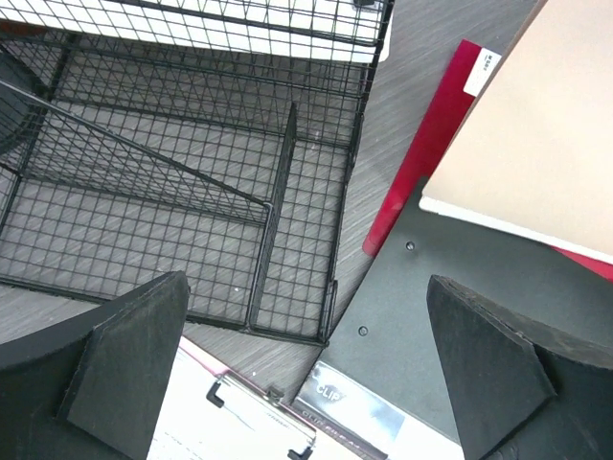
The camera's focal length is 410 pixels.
i need the depth for the spot at <418, 352>
Round it. Say it as you would aloud.
Answer:
fourteen inches
i need the depth for the spot at <143, 241>
Round it. Say it as you would aloud.
Answer:
fifteen inches
i need the depth for the spot at <139, 199>
Round it. Say it as you would aloud.
Answer:
fifteen inches
i need the depth for the spot at <49, 281>
Round it. Say it as you would aloud.
Answer:
fourteen inches
